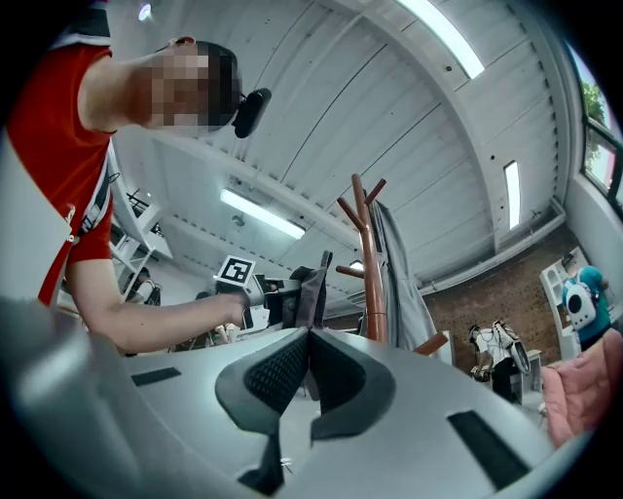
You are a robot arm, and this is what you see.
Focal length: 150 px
how far away is the coat stand located at (369, 253) from the point at (318, 255)
Answer in feet.
Answer:
8.7 ft
what's the real distance the point at (424, 312) to the point at (175, 275)
Answer in feet.
Answer:
20.8 ft
Distance from the point at (225, 193) to the point at (196, 228) (feet)?
Answer:
6.4 ft
distance from camera to the coat stand located at (369, 253) (feet)?
Answer:
0.9 ft
What distance is the point at (305, 224) from the camera at (feet)?
Answer:
7.5 ft
